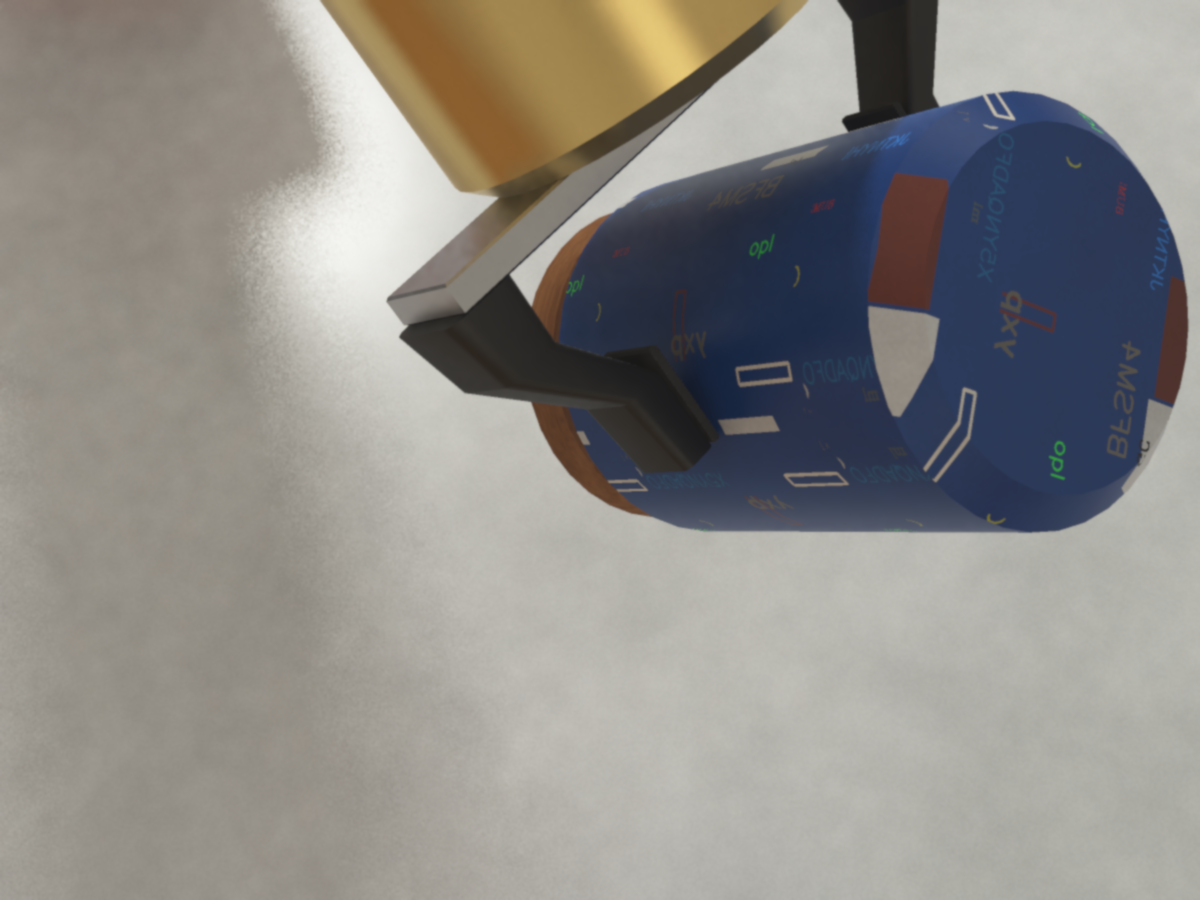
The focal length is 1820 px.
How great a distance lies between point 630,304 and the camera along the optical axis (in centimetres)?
33.3

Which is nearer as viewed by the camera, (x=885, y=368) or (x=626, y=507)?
(x=885, y=368)

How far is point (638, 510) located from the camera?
1.236ft

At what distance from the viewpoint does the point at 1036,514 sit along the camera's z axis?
0.29 metres

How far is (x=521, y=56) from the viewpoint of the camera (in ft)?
0.92

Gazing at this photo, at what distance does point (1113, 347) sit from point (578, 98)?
0.10 meters

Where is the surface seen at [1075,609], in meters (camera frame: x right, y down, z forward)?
(0.138, 0.046, 0.527)

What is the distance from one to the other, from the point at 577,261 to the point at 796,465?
79 millimetres

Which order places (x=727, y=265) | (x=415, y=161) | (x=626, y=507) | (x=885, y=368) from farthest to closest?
(x=415, y=161), (x=626, y=507), (x=727, y=265), (x=885, y=368)

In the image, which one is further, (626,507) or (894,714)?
(894,714)

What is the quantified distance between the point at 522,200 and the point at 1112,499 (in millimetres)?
110

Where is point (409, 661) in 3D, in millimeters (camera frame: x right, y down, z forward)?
(-54, 60, 519)

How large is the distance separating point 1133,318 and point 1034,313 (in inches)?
0.90

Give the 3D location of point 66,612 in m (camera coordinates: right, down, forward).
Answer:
(-0.154, 0.047, 0.527)

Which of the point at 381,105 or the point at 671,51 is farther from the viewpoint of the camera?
the point at 381,105

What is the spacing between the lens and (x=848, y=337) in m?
0.28

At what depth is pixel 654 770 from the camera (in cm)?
50.2

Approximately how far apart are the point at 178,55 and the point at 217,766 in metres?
0.27

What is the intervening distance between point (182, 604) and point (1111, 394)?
1.028 ft

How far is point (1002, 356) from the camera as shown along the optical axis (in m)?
0.28

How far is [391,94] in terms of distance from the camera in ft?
1.01

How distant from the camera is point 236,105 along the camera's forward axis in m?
0.62

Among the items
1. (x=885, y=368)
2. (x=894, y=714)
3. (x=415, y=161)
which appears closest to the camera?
(x=885, y=368)
